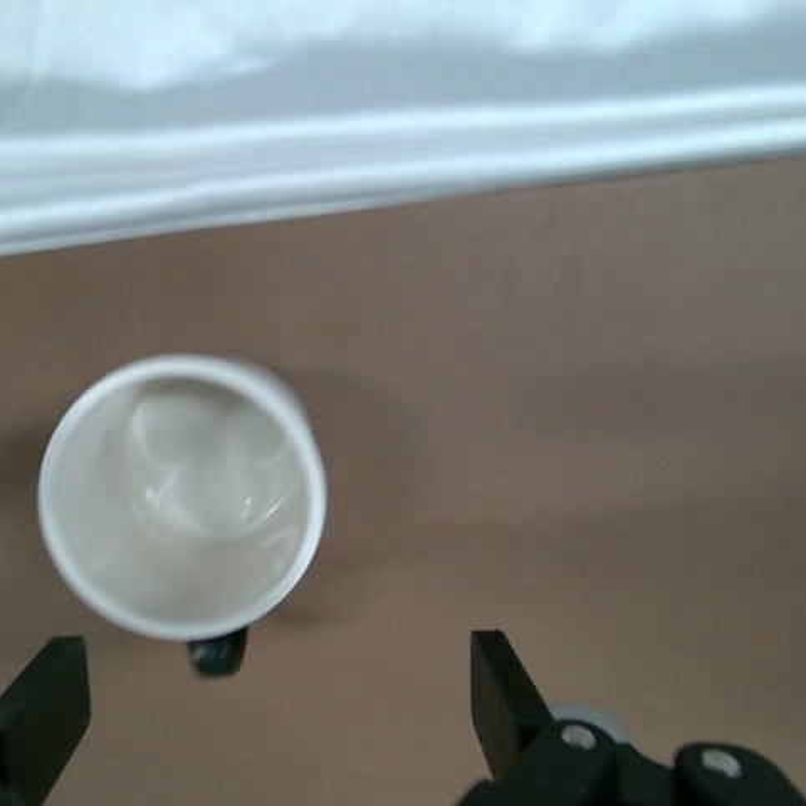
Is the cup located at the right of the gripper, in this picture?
no

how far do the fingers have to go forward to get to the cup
about 0.13 m

